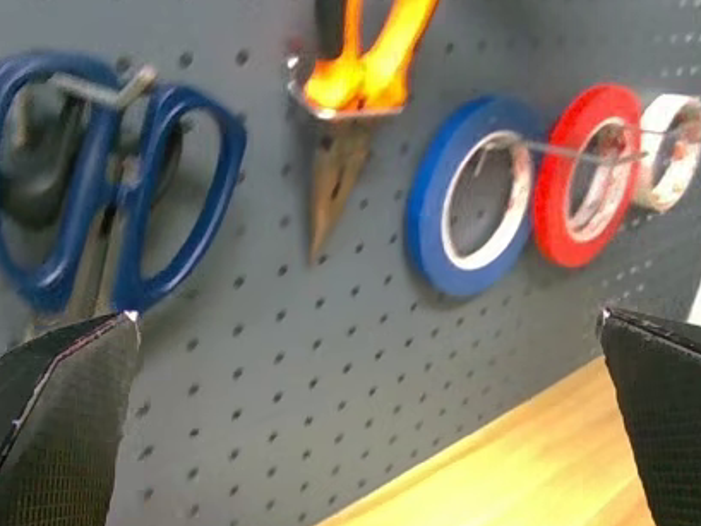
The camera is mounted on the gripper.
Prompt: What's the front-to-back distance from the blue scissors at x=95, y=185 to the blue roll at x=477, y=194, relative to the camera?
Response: approximately 19.2 cm

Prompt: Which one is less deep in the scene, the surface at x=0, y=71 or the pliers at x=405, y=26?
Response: the surface at x=0, y=71

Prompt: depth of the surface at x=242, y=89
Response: approximately 25.9 cm

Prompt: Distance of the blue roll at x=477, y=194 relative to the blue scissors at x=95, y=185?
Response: approximately 24.2 cm

